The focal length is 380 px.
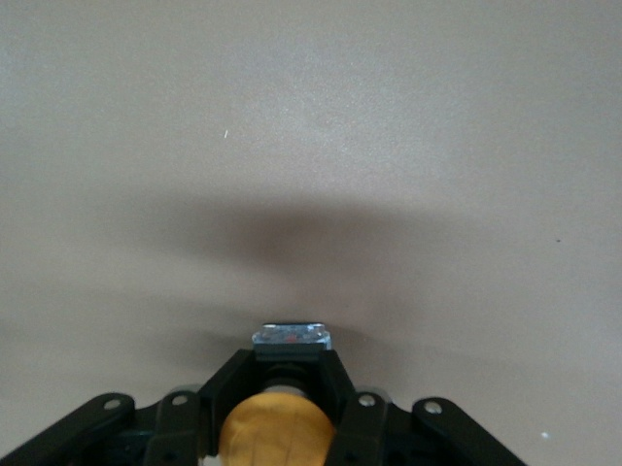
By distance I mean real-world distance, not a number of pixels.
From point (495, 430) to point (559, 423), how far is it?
0.111 ft

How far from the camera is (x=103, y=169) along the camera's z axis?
0.609 ft

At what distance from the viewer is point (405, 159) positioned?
0.181 m

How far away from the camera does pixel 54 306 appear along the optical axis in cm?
19.7

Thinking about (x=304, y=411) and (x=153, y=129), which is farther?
(x=153, y=129)

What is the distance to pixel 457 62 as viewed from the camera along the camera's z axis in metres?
0.174

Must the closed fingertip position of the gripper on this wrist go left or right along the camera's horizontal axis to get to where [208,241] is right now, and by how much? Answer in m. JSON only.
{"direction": "left", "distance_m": 0.042}

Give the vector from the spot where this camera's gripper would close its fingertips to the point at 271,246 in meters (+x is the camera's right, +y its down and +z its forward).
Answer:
(-0.010, -0.054, 0.025)

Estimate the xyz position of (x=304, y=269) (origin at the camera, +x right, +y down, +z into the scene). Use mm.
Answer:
(-4, 18, 190)

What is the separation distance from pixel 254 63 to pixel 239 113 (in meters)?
0.024

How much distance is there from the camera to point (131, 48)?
177mm

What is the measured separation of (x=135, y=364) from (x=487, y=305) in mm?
188

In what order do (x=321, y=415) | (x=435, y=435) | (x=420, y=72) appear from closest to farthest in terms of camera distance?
(x=435, y=435) → (x=321, y=415) → (x=420, y=72)

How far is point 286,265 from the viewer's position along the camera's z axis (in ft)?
0.625

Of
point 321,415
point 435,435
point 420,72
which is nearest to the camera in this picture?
point 435,435

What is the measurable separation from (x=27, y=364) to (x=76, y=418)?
0.137 meters

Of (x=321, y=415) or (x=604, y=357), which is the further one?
(x=604, y=357)

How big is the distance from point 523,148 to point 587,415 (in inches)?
5.75

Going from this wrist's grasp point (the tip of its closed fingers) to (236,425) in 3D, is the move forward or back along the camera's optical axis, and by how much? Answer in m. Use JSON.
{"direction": "back", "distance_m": 0.046}

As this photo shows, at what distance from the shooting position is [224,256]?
0.191 meters

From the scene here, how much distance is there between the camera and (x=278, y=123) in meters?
0.180

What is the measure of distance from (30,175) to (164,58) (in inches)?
3.55

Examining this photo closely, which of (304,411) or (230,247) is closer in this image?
(304,411)

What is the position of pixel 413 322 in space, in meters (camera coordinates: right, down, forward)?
(0.051, 0.045, 0.193)

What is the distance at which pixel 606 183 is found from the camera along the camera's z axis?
0.589ft

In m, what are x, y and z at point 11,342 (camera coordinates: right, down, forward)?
(-0.163, 0.058, 0.201)

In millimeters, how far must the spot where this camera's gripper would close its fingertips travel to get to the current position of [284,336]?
16
